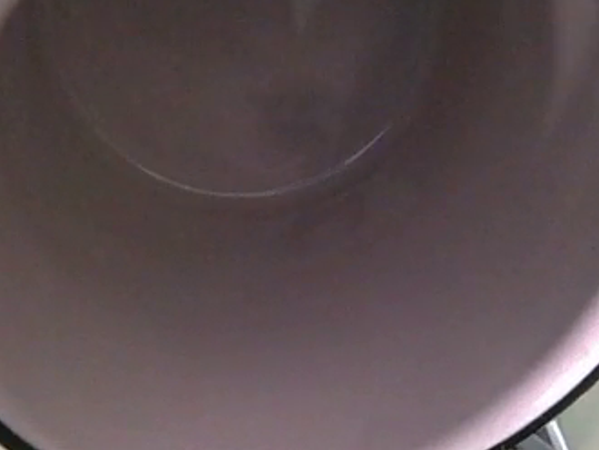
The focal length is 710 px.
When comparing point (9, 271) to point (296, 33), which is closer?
point (9, 271)

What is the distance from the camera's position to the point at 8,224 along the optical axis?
0.094 m

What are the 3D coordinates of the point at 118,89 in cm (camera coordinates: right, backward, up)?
(-3.1, -12.9, 2.3)

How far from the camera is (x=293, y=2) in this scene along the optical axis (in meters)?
0.131

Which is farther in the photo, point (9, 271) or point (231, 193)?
point (231, 193)

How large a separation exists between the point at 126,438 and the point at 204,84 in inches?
2.71

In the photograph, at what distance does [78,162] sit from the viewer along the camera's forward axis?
0.397 feet

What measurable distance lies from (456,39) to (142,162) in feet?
0.200

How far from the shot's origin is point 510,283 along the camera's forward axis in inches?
4.12

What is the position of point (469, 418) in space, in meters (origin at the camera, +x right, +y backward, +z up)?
(0.024, -0.099, -0.028)

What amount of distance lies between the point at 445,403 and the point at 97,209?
2.53 inches

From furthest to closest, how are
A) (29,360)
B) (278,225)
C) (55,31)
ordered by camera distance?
(278,225) > (55,31) > (29,360)

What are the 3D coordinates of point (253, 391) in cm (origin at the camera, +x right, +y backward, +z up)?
(-0.7, -10.8, -2.5)

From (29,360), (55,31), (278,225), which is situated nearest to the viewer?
(29,360)

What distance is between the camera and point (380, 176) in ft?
0.447

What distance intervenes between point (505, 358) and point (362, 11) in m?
0.068

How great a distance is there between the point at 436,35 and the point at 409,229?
36 millimetres

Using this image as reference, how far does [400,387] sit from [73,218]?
0.057m

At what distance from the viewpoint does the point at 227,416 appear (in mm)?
103

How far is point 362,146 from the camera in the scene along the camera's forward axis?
0.461 feet

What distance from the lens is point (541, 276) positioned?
0.101 m

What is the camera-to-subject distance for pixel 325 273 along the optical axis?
12.8 centimetres

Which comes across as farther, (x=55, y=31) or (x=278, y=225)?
(x=278, y=225)
